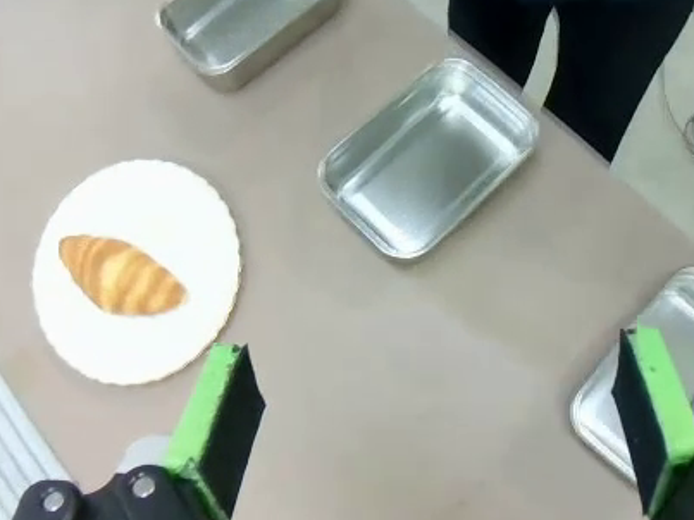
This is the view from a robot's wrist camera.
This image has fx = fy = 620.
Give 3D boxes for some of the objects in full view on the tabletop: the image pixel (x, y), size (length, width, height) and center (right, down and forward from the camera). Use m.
- silver metal tray: [408, 176], [0.182, 0.121, 0.048], [0.076, -0.095, 0.567] m

